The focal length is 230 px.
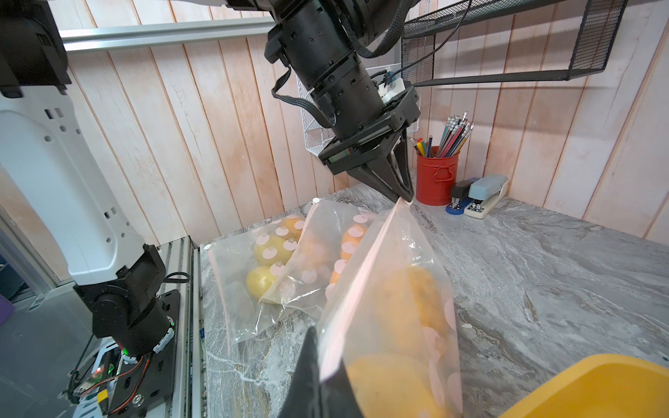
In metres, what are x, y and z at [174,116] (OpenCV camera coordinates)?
(-0.347, -0.199, 0.555)

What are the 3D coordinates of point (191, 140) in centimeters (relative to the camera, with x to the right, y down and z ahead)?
(-32.4, -15.2, 58.5)

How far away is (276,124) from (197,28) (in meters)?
0.255

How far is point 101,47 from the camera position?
17.57 inches

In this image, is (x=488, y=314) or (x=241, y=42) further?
(x=241, y=42)

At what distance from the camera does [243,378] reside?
30.7 centimetres

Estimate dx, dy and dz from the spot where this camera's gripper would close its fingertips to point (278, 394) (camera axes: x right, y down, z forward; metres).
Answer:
(-0.052, 0.163, 0.189)

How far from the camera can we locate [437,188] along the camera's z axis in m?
0.572

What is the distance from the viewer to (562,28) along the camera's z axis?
1.413ft

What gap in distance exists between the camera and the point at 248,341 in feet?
1.165

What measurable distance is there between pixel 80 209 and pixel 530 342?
531 mm

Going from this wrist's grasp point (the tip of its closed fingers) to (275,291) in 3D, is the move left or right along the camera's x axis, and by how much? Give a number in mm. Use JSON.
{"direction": "left", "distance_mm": 70}

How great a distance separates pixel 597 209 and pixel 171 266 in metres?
0.894

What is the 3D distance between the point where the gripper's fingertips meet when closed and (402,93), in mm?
209

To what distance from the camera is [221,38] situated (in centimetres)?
53.7

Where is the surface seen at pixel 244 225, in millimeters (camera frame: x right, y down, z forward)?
(-234, 55, 714)

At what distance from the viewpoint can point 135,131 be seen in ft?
1.751

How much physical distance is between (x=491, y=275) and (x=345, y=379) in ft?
1.398

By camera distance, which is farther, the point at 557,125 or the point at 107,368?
the point at 557,125

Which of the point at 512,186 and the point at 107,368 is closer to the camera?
the point at 107,368

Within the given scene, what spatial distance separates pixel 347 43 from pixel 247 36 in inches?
18.89

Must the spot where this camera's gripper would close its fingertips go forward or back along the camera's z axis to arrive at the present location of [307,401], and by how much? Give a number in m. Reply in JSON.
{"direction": "back", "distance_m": 0.035}

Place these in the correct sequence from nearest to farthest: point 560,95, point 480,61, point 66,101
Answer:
point 66,101 → point 560,95 → point 480,61

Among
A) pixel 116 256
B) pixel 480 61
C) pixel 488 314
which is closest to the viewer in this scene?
pixel 116 256

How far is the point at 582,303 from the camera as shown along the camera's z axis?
321 millimetres

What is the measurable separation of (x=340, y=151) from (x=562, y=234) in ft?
1.604

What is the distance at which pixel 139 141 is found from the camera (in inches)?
21.39
